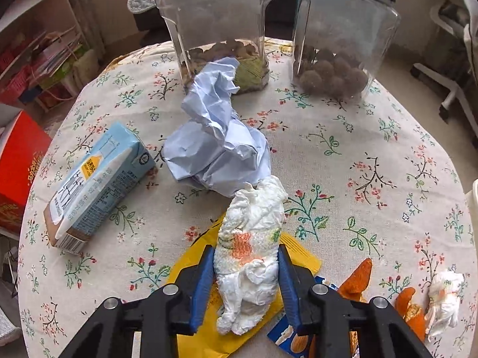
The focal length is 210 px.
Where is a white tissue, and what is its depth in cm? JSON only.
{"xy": [246, 268], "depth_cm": 9.8}
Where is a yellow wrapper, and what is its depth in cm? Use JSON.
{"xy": [202, 352], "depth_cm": 10.4}
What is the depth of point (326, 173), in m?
0.161
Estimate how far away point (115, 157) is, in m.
0.131
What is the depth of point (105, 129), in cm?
18.8
